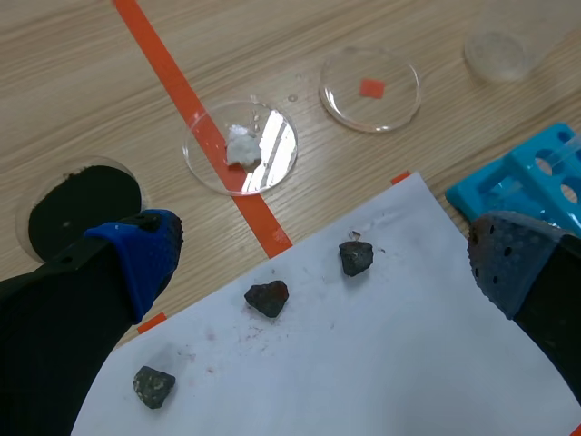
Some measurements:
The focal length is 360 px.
Query: Give the range difference of the white paper sheet at pixel x=391, y=364 relative to the spot at x=32, y=389. [inches] Tell me briefly.
Result: Just about 7.0 inches.
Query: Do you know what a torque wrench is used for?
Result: Tightening bolts to a set torque
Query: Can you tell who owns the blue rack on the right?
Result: No, the photo doesn't show who owns the blue rack.
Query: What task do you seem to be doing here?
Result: Handling or sorting rock samples
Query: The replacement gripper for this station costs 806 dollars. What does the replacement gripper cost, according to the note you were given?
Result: The replacement gripper costs 806 dollars.
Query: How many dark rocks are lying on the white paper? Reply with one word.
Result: Three
